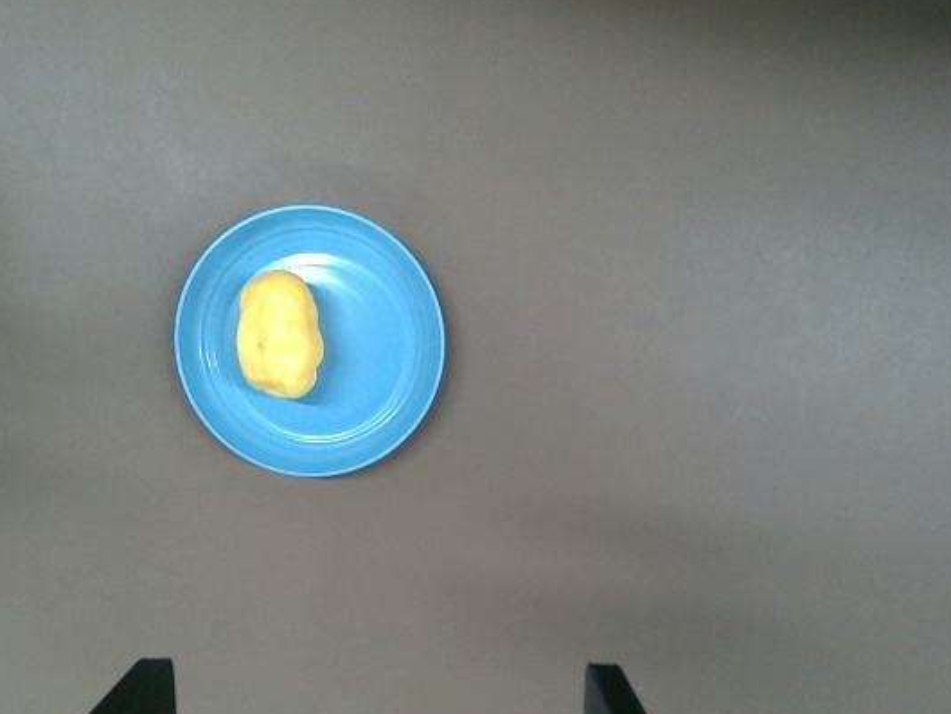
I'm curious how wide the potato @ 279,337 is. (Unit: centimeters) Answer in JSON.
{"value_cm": 5.8}
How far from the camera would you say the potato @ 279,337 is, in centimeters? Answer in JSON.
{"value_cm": 48.0}
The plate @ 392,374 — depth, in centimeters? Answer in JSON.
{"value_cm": 52.9}
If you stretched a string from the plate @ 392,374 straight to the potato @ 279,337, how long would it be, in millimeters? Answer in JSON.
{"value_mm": 93}
